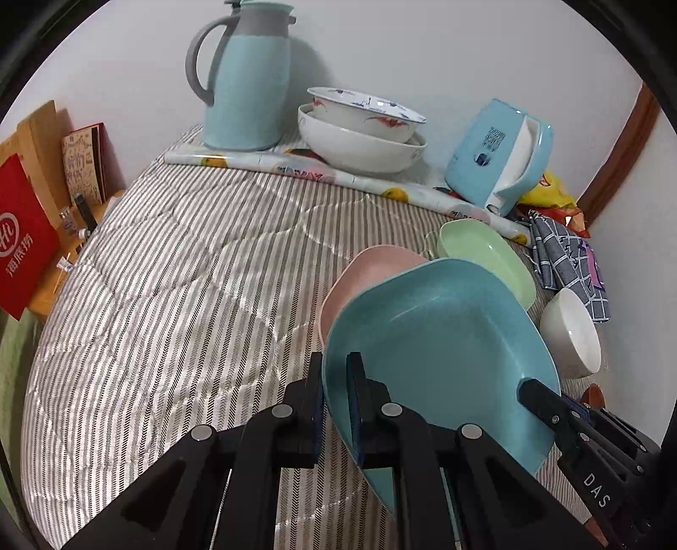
Input: Measure the straight-line distance from pixel (419,412) to pixel (191,184).
a. 15.6 cm
b. 33.4 cm
c. 71.5 cm
d. 152.9 cm
Output: b
Input: Measure the straight-line distance from pixel (526,430) to pixel (165,128).
a. 122.4 cm
b. 70.0 cm
Output: b
Input: Measure the straight-line distance from pixel (304,418) to pixel (181,380).
a. 26.8 cm
b. 13.0 cm
c. 6.3 cm
Output: b
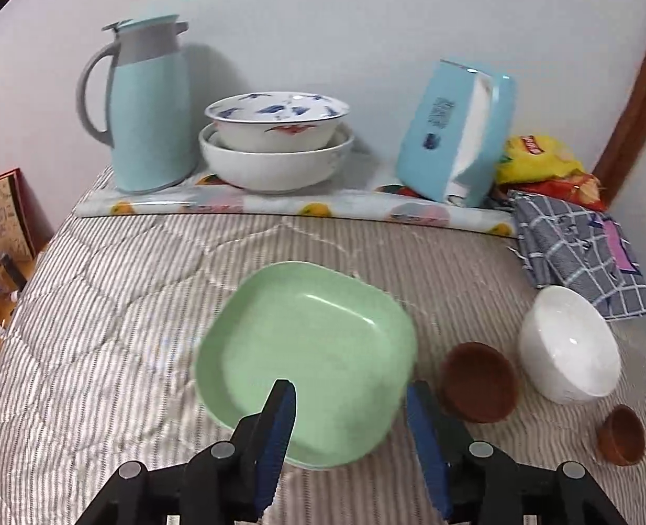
Input: Measure the straight-line distance from pixel (238,379) to pixel (103,416).
a. 7.5 cm
b. 20.6 cm
c. 12.5 cm
d. 4.6 cm
Output: c
Input: Measure the straight-line distance from pixel (562,411) to pixel (605,452).
a. 3.7 cm
b. 7.2 cm
Output: b
Input: Measure the straight-line distance from pixel (117,210) to pixel (203,183).
a. 20.0 cm
b. 12.4 cm
Output: b
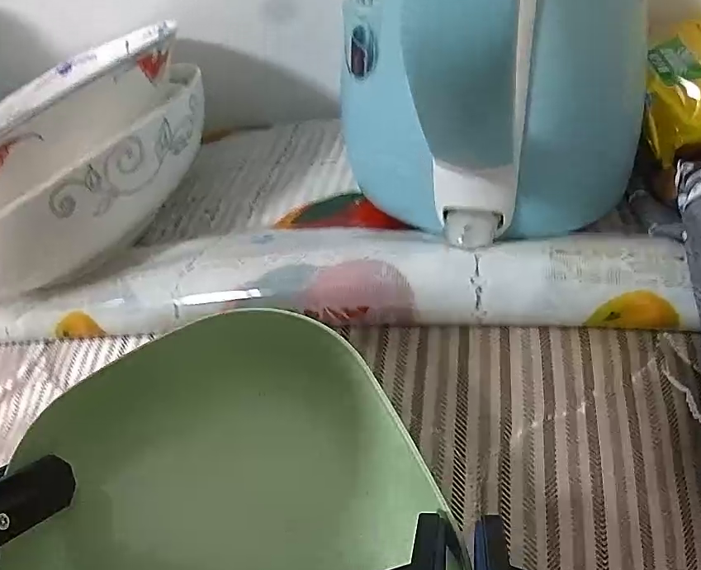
Input: Measure the straight-line distance from pixel (493,330) to pixel (29,520).
a. 18.5 cm
b. 27.0 cm
c. 57.5 cm
d. 39.4 cm
Output: a
Input: Measure the straight-line distance from pixel (118,235) to pixel (374,440).
a. 17.8 cm
b. 6.2 cm
c. 10.5 cm
Output: a
Input: Measure the straight-line distance from pixel (259,26) to pixel (275,160).
a. 10.1 cm
b. 7.0 cm
Output: a
